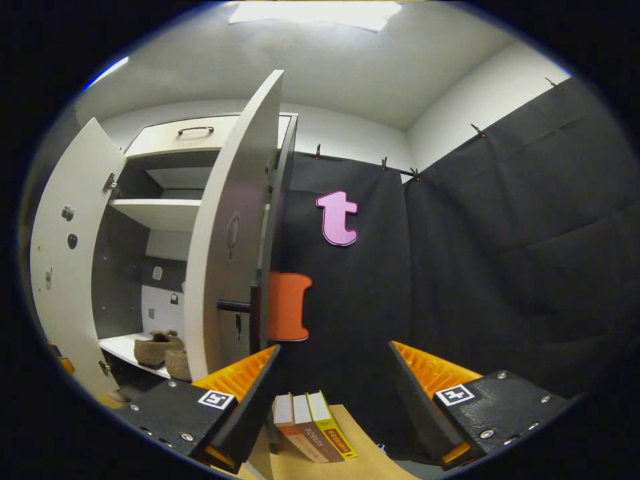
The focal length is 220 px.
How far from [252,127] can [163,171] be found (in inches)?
22.22

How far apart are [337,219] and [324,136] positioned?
1.205 m

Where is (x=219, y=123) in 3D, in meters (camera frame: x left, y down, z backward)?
(0.275, -0.355, -0.443)

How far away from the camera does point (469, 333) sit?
51.5 cm

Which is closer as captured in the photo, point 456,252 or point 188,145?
point 188,145

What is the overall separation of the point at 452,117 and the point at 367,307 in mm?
1706

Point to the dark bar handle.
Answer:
[235,306]

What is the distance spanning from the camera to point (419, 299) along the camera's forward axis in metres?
0.777

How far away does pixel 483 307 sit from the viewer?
50.4cm

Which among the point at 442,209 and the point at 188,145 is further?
the point at 442,209

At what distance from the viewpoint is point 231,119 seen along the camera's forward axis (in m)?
0.455

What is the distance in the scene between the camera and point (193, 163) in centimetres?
50.0

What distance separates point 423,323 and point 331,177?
86.4cm

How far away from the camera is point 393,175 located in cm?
106.1

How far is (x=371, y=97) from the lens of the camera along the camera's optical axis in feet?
5.183

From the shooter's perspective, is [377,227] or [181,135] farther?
[377,227]

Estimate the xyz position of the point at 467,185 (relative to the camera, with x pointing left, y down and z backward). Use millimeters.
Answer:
(-586, -254, -675)

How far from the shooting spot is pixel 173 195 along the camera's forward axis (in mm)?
662
